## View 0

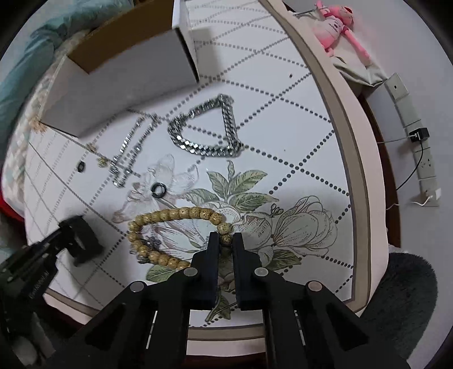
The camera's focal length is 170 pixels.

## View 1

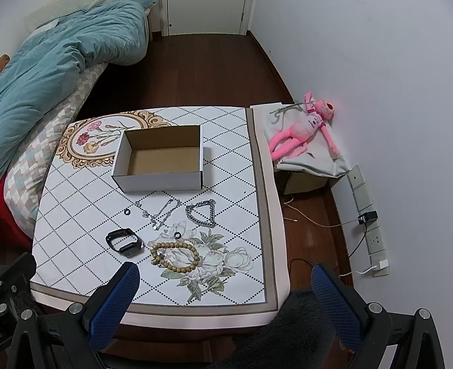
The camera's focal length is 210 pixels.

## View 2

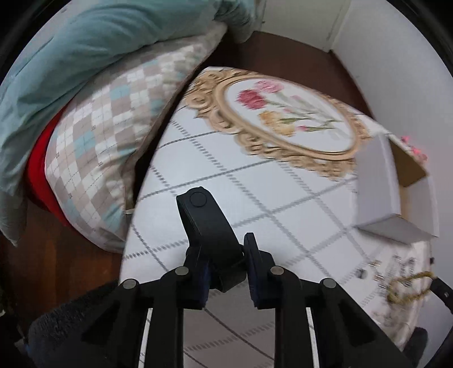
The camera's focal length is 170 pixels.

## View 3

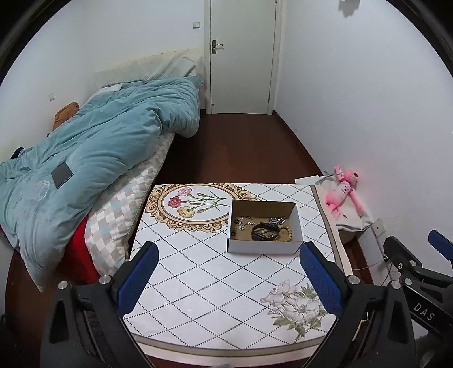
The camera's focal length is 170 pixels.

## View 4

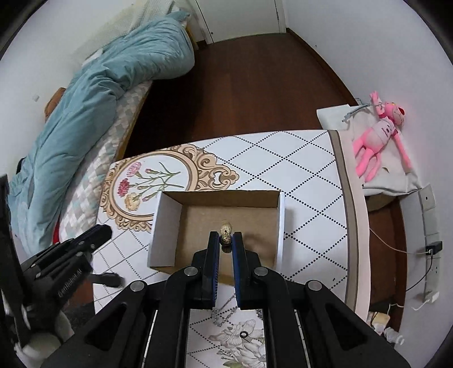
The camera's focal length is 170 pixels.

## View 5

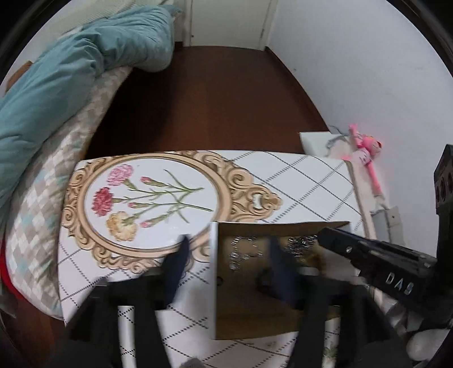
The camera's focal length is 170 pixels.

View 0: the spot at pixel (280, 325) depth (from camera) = 1.7 in
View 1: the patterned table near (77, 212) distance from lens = 14.7 in
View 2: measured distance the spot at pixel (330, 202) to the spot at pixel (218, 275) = 6.6 in
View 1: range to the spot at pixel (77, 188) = 15.8 in
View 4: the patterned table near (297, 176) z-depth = 11.0 in
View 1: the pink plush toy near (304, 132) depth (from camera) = 33.0 in
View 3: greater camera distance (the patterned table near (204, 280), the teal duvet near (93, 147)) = the teal duvet
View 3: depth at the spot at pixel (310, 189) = 22.7 in
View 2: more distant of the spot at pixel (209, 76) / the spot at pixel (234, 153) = the spot at pixel (209, 76)
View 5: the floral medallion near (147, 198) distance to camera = 9.2 in
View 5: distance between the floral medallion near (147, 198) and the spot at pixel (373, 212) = 33.4 in
